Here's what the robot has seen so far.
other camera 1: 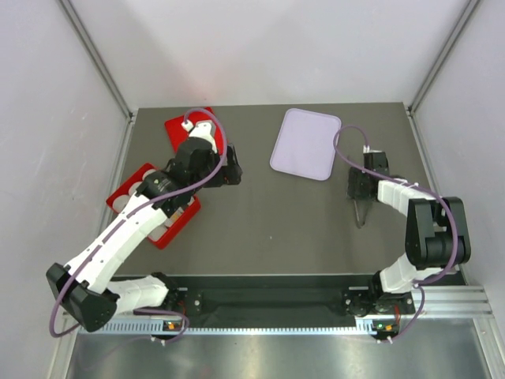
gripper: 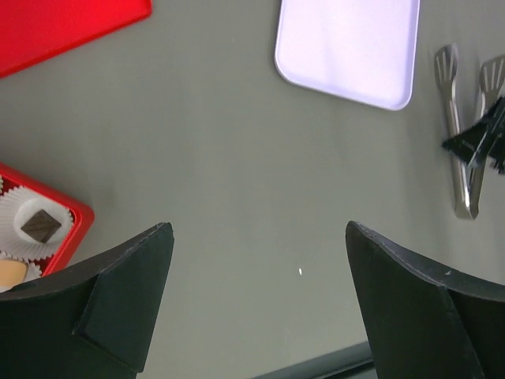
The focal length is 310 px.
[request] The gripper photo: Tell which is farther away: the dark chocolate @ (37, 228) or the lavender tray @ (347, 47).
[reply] the lavender tray
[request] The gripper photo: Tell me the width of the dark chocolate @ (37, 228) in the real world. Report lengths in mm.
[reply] 27 millimetres
